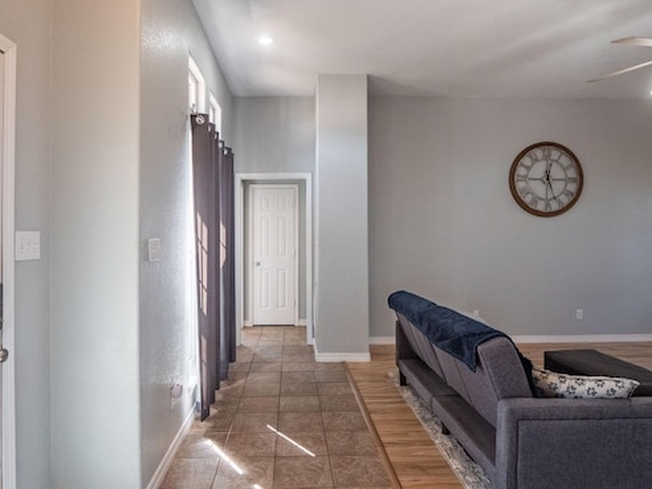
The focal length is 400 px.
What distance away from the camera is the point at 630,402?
1776mm

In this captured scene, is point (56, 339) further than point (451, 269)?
No

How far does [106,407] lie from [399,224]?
3.92 meters

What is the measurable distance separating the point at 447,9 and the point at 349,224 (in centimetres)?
209

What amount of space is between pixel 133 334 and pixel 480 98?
4895 millimetres

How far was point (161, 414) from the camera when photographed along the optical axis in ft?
6.96

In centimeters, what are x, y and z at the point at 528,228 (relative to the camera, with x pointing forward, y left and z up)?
(518, -250, 20)

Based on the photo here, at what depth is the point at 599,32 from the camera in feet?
11.8

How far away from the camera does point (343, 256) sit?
4.33m

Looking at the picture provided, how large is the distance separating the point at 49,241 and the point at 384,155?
399 cm

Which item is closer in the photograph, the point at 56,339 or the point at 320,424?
the point at 56,339

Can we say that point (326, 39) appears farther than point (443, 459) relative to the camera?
Yes

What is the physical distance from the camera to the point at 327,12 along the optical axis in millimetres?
3087

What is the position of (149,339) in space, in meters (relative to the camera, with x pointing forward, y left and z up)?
(1.97, 0.90, -0.48)

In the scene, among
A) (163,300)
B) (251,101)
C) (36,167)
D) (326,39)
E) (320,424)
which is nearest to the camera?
(36,167)

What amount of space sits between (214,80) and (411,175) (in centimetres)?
260

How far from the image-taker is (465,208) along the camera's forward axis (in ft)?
16.9

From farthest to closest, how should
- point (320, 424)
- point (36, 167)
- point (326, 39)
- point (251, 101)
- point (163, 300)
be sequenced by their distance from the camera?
point (251, 101), point (326, 39), point (320, 424), point (163, 300), point (36, 167)

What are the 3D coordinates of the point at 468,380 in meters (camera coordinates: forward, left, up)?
(2.08, -0.71, -0.69)

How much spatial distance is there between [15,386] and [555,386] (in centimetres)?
231

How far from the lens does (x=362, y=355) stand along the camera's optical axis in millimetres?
4319

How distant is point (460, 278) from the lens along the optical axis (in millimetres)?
5120

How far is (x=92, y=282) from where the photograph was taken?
5.90 ft
